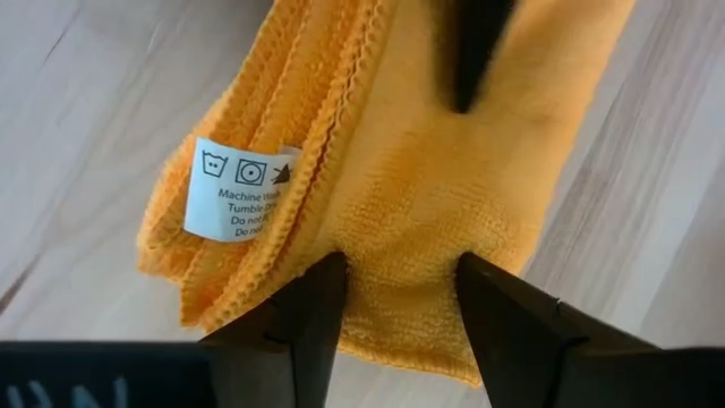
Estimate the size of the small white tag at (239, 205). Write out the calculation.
True span ≈ 2.3 cm
Endpoints: (235, 240), (246, 151)
Span in the image = √((246 − 235)² + (240 − 151)²) = 90 px
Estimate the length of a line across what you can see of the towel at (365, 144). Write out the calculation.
True span ≈ 9.7 cm
Endpoints: (228, 89), (544, 217)
Span in the image = √((544 − 228)² + (217 − 89)²) = 341 px
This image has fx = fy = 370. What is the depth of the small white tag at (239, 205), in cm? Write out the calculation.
Depth = focal length × true span / span in the image = 370 × 2.3 / 90 = 9.5 cm
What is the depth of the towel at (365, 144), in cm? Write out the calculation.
Depth = focal length × true span / span in the image = 370 × 9.7 / 341 = 10.5 cm
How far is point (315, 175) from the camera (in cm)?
9.6
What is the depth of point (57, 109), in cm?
10.4
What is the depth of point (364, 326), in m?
0.108
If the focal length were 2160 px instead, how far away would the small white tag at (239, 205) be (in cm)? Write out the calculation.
Depth = focal length × true span / span in the image = 2160 × 2.3 / 90 = 55.2 cm
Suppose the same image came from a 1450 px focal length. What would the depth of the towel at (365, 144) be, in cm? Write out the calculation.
Depth = focal length × true span / span in the image = 1450 × 9.7 / 341 = 41.2 cm
